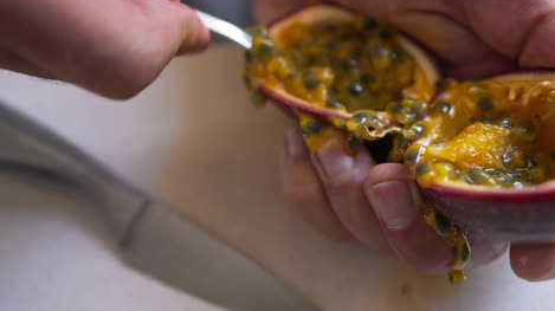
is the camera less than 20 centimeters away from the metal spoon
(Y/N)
N
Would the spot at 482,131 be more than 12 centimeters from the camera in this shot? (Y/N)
Y
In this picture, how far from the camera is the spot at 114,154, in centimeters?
31.3
